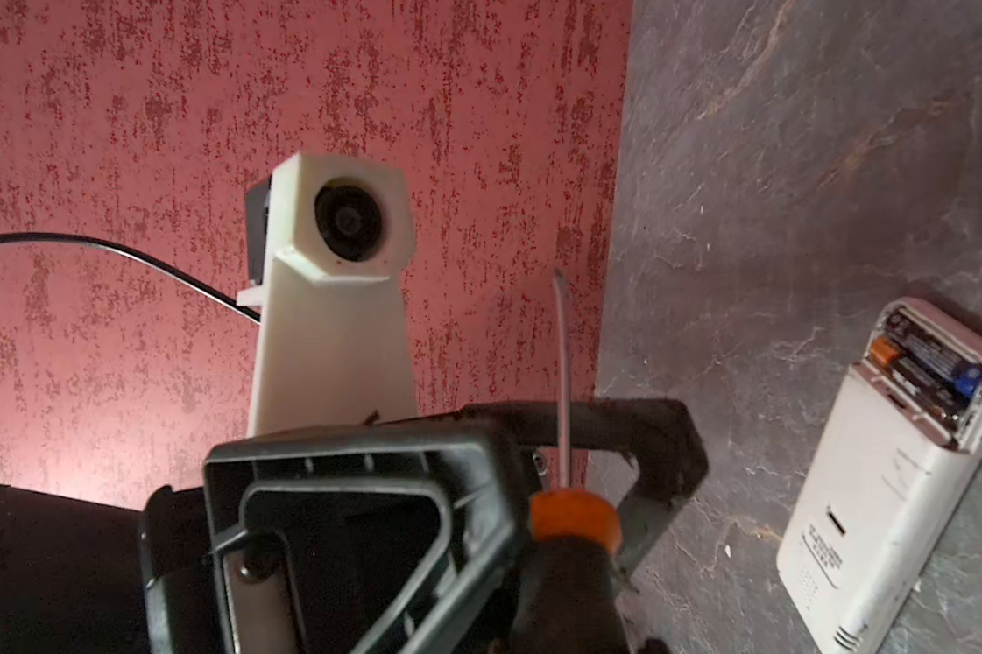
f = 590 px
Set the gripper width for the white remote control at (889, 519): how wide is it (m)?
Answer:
Around 0.053m, I'd say.
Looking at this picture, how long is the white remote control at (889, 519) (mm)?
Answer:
It's 132mm long.
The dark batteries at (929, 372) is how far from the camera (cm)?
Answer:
Approximately 19.9cm.
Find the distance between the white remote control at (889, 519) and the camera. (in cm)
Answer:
Its depth is about 20.7cm.
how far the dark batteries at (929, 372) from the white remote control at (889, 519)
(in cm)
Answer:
Close to 5.0cm.
